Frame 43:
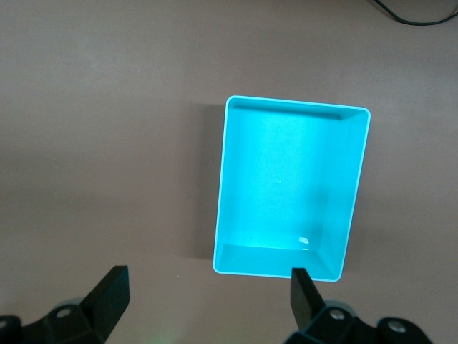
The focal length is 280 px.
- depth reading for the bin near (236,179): 0.581m.
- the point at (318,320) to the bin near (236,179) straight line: 0.481m.
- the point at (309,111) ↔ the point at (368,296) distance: 0.448m.
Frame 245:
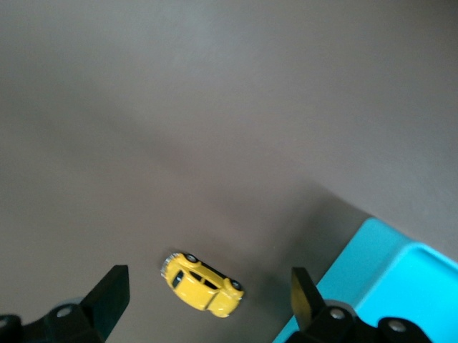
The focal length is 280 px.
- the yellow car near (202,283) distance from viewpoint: 0.339m.
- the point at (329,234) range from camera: 0.344m.
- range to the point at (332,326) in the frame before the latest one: 0.098m.
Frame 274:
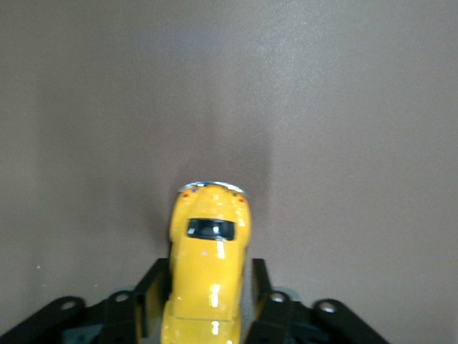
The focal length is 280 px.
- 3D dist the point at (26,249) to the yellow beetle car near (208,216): 0.120m.
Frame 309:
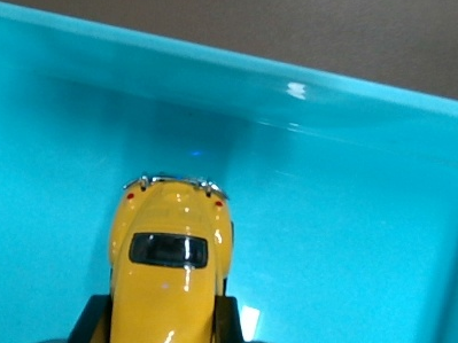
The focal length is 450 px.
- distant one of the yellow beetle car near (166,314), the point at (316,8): The point at (316,8).
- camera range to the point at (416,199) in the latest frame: 0.228m.
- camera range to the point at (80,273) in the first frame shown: 0.625m.
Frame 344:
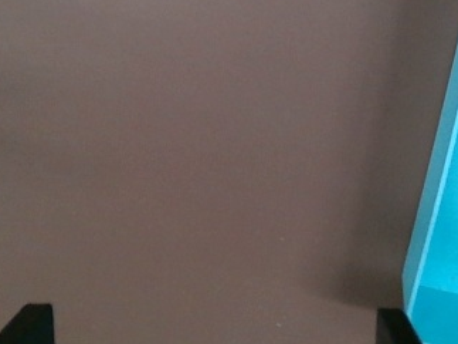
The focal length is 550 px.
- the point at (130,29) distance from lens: 0.554m.
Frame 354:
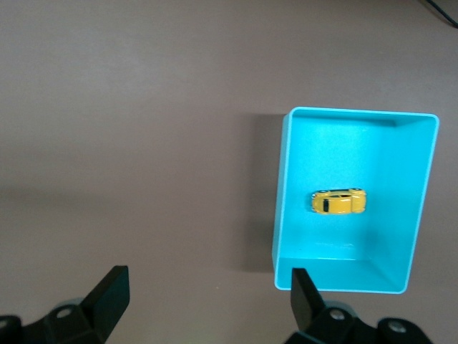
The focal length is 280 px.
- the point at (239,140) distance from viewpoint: 0.544m.
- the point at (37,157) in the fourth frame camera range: 0.216m.
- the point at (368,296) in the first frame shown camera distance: 0.635m.
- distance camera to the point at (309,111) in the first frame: 0.543m.
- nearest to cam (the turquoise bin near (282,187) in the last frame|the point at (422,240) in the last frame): The turquoise bin near (282,187) in the last frame.
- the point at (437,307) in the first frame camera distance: 0.641m.
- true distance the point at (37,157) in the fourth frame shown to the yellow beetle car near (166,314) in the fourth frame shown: 0.116m.
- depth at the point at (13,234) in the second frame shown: 0.385m.
